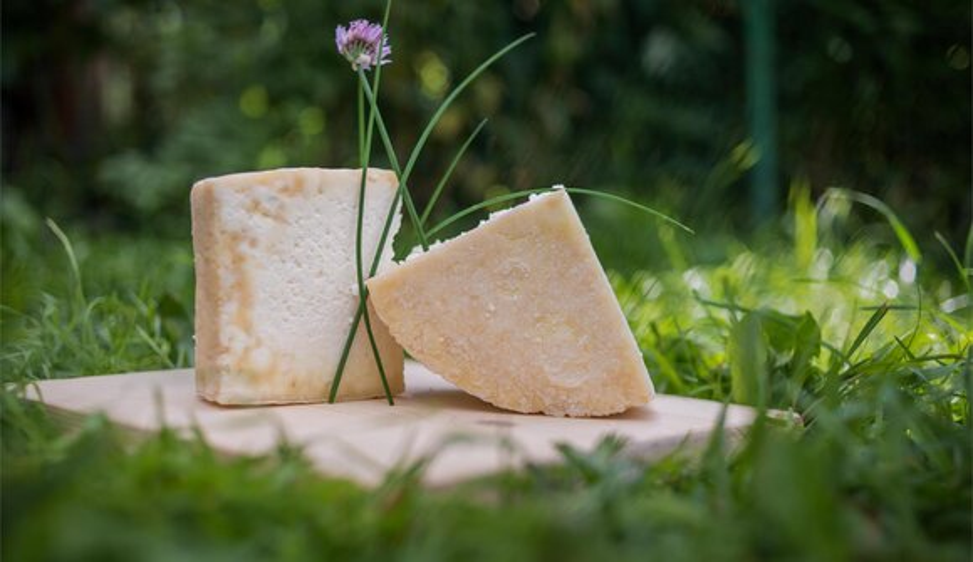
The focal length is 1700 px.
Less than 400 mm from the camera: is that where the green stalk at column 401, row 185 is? no
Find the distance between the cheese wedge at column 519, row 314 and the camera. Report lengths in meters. Roughly 0.832 m.
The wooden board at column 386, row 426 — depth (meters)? Estimated at 0.769 m.
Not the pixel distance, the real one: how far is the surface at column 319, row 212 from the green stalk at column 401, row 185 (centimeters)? Approximately 4.4 cm.
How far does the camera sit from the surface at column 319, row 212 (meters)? It's 0.854 m away.
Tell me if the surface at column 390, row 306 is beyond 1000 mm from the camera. no
